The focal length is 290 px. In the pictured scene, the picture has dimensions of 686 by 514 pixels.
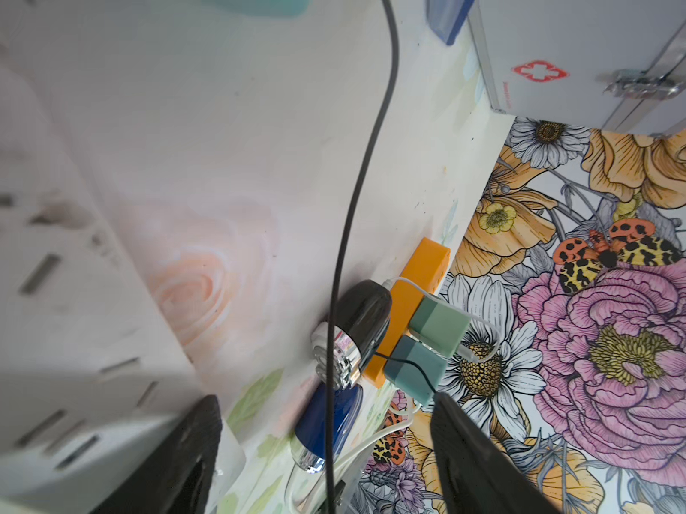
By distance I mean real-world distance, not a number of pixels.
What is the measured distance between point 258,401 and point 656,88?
323 mm

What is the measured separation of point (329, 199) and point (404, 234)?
0.457 ft

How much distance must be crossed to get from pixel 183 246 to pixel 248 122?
4.4 centimetres

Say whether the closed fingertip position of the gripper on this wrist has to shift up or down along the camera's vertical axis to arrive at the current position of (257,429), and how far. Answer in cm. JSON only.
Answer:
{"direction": "down", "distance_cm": 5.6}

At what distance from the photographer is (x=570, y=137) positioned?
533mm

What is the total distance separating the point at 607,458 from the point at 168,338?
29.13 inches

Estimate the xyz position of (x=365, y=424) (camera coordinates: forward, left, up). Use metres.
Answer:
(0.503, -0.037, -0.267)

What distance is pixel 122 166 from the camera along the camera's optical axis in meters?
0.069

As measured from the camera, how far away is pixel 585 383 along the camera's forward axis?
21.23 inches

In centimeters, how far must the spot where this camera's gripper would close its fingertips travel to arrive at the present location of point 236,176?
8.1

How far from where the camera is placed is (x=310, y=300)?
0.573 ft

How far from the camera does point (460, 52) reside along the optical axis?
214 millimetres

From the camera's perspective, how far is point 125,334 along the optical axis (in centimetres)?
6.3

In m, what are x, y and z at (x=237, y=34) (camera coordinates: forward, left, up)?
(0.079, 0.030, 0.060)

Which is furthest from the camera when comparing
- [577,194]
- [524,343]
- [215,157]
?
[524,343]

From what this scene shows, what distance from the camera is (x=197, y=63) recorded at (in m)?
0.074

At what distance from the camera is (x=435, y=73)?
0.641ft

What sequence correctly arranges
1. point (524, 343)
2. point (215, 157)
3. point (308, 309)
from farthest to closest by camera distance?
point (524, 343)
point (308, 309)
point (215, 157)

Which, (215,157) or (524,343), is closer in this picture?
(215,157)

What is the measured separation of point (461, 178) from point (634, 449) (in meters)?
0.530

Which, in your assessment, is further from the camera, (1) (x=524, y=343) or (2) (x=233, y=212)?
(1) (x=524, y=343)

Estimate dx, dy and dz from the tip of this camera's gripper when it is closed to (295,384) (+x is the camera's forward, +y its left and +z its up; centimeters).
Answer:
(10.8, 3.0, -3.6)

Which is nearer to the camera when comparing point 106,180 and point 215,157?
point 106,180

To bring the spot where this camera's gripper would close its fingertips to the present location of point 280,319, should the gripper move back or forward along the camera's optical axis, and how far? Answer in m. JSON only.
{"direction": "forward", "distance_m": 0.060}

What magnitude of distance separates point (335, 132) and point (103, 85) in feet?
0.290

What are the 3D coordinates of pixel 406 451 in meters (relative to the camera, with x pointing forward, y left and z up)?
(0.702, -0.146, -0.430)

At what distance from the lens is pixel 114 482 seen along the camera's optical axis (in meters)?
0.075
